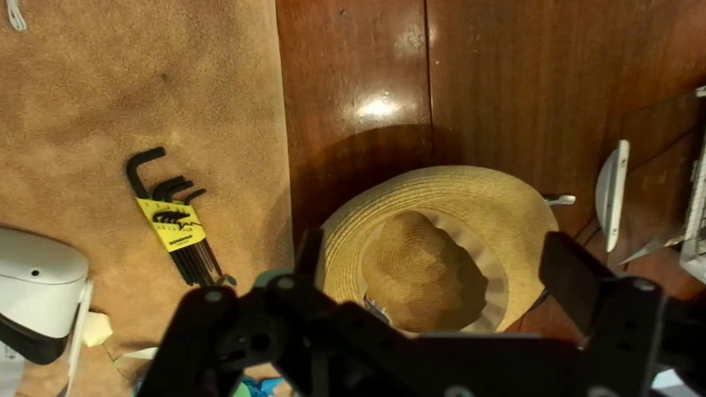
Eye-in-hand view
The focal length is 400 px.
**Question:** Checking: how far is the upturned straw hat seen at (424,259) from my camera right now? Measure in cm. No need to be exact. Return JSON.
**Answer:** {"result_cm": 57}

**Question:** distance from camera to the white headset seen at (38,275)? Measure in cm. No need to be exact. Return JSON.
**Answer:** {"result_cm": 39}

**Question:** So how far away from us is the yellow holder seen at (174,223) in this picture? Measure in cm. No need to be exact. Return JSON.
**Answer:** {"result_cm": 47}

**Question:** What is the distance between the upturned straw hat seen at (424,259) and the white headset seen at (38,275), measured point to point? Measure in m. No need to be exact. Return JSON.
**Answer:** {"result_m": 0.44}

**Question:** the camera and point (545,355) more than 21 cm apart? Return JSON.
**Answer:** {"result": false}

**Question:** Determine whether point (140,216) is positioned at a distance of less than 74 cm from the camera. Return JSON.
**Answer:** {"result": true}

